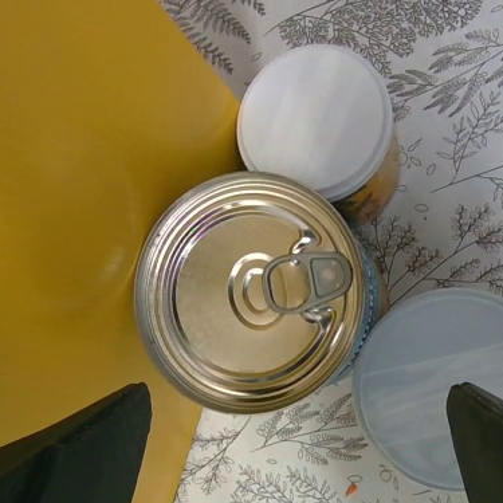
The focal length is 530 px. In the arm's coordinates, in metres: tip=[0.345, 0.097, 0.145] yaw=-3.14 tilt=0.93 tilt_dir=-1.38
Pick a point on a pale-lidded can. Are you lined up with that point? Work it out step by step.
Pale-lidded can: at (258, 287)
Going straight down, the gripper lands at: (324, 385)
Error right in the picture ≈ -0.024 m
Error up in the picture ≈ 0.034 m
Picture right, in the arm's axes = (cos(yaw), sin(yaw)) = (cos(-3.14), sin(-3.14)) = (-1.000, -0.002)
Picture up, in the arm's axes = (-sin(yaw), cos(yaw)) = (0.002, -1.000)
Move = error right · picture right + error up · picture up = -0.024 · (-1.000, -0.002) + 0.034 · (0.002, -1.000) = (0.024, -0.034) m
Goal = tip + move = (0.345, 0.097) + (0.024, -0.034) = (0.369, 0.063) m
Distance to move = √(0.024² + (-0.034)²) = 0.042 m
Lined up (within 0.02 m)? 0.042 ≥ 0.02, so no
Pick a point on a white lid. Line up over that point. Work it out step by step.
White lid: at (317, 110)
Going straight down, the gripper lands at: (324, 385)
Error right in the picture ≈ -0.009 m
Error up in the picture ≈ 0.110 m
Picture right, in the arm's axes = (cos(yaw), sin(yaw)) = (cos(-3.14), sin(-3.14)) = (-1.000, -0.002)
Picture up, in the arm's axes = (-sin(yaw), cos(yaw)) = (0.002, -1.000)
Move = error right · picture right + error up · picture up = -0.009 · (-1.000, -0.002) + 0.110 · (0.002, -1.000) = (0.009, -0.110) m
Goal = tip + move = (0.345, 0.097) + (0.009, -0.110) = (0.354, -0.013) m
Distance to move = √(0.009² + (-0.110)²) = 0.110 m
Already lined up (within 0.02 m)? 0.110 ≥ 0.02, so no
